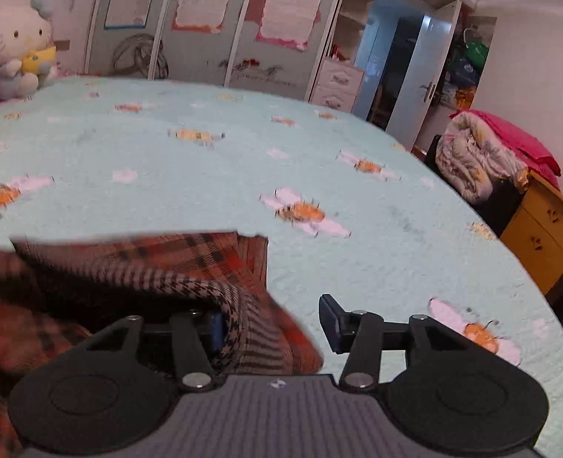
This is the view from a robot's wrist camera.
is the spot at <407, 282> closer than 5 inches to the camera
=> No.
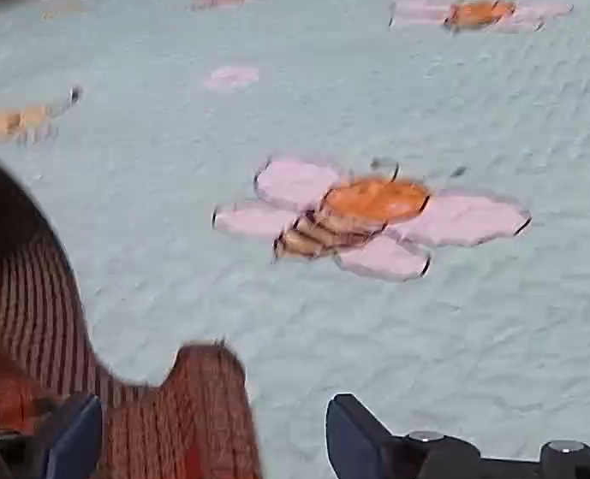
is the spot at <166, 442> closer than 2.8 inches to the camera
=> No.
